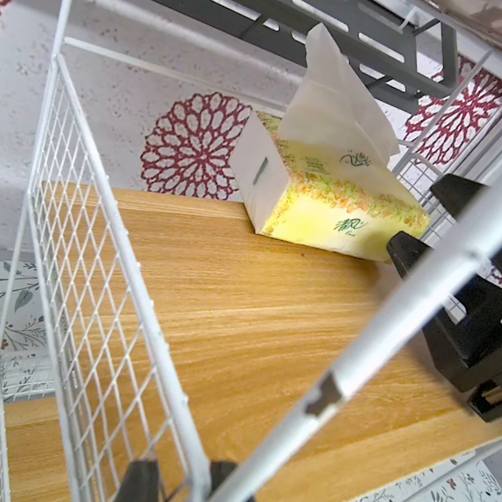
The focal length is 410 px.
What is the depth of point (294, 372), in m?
0.19
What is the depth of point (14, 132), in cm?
44.3
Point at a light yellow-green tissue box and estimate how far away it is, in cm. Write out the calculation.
Position in the image: (326, 200)
Endpoints: (230, 161), (420, 234)
Size in pixels = sqrt((420 - 230)**2 + (234 - 161)**2) = 204 px
Actual size ~ 13.1 cm
Distance = focal length * actual size / size in pixels = 410 * 13.1 / 204 = 26.3 cm
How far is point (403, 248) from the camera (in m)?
0.25
